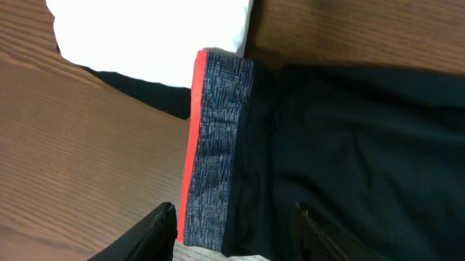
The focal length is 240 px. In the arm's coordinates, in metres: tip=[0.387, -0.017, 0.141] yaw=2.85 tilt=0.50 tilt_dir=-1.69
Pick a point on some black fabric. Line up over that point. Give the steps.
Black fabric: pixel (351, 140)
Spot straight below the gripper: (246, 170)
Offset right in the picture ≈ 0.103 m
Offset up in the picture ≈ 0.030 m
Picture right, in the arm's axes = (cos(yaw), sin(yaw)) = (cos(2.85), sin(2.85)) = (-0.958, 0.287)
Picture up, in the arm's axes = (-sin(yaw), cos(yaw)) = (-0.287, -0.958)
Move = offset right × picture right + offset up × picture up = 0.103 × (-0.958, 0.287) + 0.030 × (-0.287, -0.958) = (-0.107, 0.001) m
New position = tip + move = (0.387, -0.017) + (-0.107, 0.001) = (0.280, -0.016) m
Length of the move = √((-0.107)² + 0.001²) = 0.107 m
Lined up before the move (within 0.02 m)? 0.107 ≥ 0.02, so no
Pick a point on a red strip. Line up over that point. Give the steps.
Red strip: pixel (200, 61)
Spot straight below the gripper: (246, 170)
Offset right in the picture ≈ -0.032 m
Offset up in the picture ≈ 0.090 m
Picture right, in the arm's axes = (cos(yaw), sin(yaw)) = (cos(2.85), sin(2.85)) = (-0.958, 0.287)
Picture up, in the arm's axes = (-sin(yaw), cos(yaw)) = (-0.287, -0.958)
Move = offset right × picture right + offset up × picture up = -0.032 × (-0.958, 0.287) + 0.090 × (-0.287, -0.958) = (0.005, -0.095) m
New position = tip + move = (0.387, -0.017) + (0.005, -0.095) = (0.392, -0.112) m
Length of the move = √(0.005² + (-0.095)²) = 0.095 m
Lined up before the move (within 0.02 m)? 0.095 ≥ 0.02, so no
